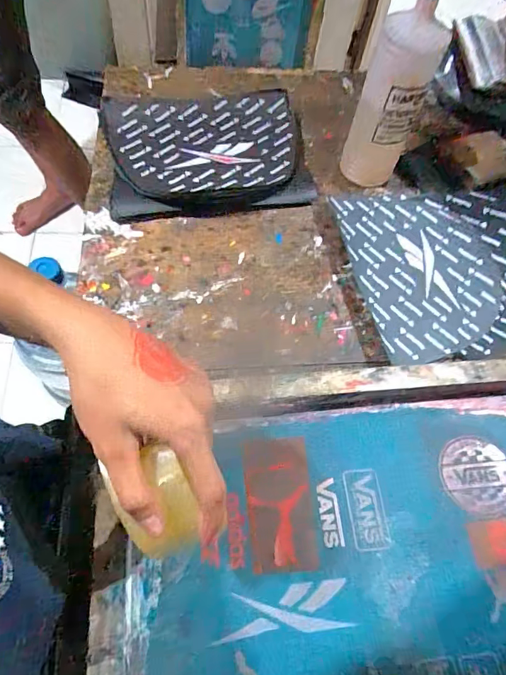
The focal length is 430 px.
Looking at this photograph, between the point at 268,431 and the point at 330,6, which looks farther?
the point at 330,6

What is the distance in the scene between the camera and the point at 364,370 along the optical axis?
48.2 cm

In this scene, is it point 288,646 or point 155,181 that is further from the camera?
point 155,181

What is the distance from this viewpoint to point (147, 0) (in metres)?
1.318

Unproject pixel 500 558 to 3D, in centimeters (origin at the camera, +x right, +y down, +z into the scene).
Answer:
(25.5, 22.8, 43.4)

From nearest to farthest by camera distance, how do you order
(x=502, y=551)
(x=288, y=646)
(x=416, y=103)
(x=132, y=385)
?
1. (x=132, y=385)
2. (x=288, y=646)
3. (x=502, y=551)
4. (x=416, y=103)

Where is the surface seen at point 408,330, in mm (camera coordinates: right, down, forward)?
(201, -8, 555)

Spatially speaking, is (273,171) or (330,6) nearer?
(273,171)

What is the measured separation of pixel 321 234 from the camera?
2.044 feet

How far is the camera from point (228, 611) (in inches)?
15.50

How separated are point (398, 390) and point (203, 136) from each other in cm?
47.6

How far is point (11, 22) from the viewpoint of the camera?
0.805 m

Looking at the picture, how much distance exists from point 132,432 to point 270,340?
30.5 cm

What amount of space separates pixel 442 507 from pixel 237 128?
59.7 centimetres

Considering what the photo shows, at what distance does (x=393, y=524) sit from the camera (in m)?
0.444

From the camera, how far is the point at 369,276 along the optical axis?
23.27 inches

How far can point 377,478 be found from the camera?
0.463 m

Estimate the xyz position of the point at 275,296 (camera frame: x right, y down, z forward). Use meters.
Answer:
(0.031, -0.053, 0.574)

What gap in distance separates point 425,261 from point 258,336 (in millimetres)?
274

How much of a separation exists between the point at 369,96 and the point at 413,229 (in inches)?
7.70

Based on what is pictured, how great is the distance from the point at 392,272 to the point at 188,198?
0.306 metres

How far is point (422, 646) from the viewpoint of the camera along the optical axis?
15.29 inches

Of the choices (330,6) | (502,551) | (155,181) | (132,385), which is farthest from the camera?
(330,6)
